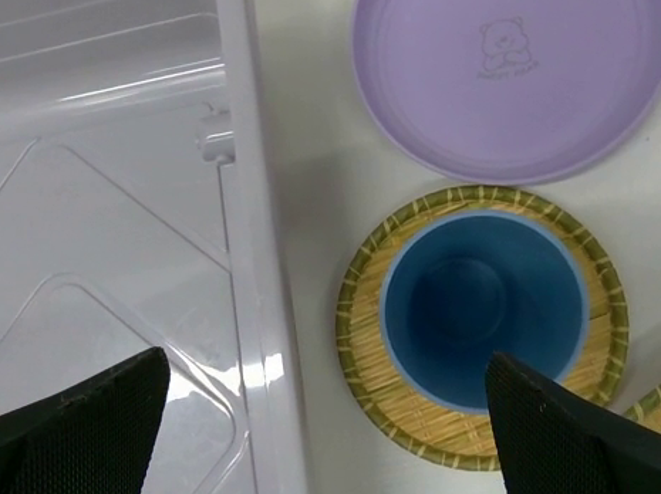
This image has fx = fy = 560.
**Question:** Does the woven plate @ (449, 437) fall outside a 4 inches radius around the gripper's fingertips? True or false?
**Answer:** true

**Question:** From the gripper, is the purple plate @ (509, 68) toward the right or left edge of the image?
**Answer:** right

**Question:** Is the blue cup @ (484, 284) currently positioned right of the claw? True or false?
**Answer:** true

**Question:** To reach the blue cup @ (484, 284), which vertical direction in the picture must the woven plate @ (449, 437) travel?
**Answer:** up

**Question:** Which vertical direction in the image is the purple plate @ (509, 68) from the blue cup @ (484, 284)? Answer up or down.
**Answer:** up

